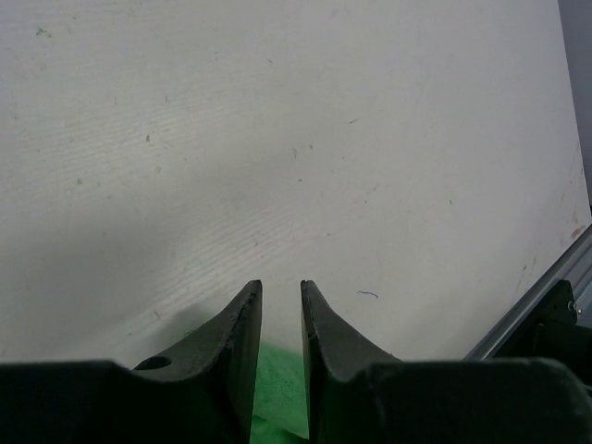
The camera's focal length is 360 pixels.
Tell me the distance from the viewpoint to the point at (369,237). A rough figure will do. 0.31 meters
Tell me the distance from the viewpoint to the point at (99,48). A rough figure will do. 0.20 meters
Tell me the distance from the viewpoint to the point at (552,330). A rough figure will do. 0.42 meters
Tell me the distance from the viewpoint to the point at (72,302). A rough figure will do. 0.19 meters
Tell me the distance from the viewpoint to the point at (575,198). A rough figure will do. 0.51 meters
Tell me the distance from the viewpoint to the point at (28,122). A rough figure will do. 0.18 meters
depth from camera for the point at (292,296)
A rough figure will do. 0.27 meters
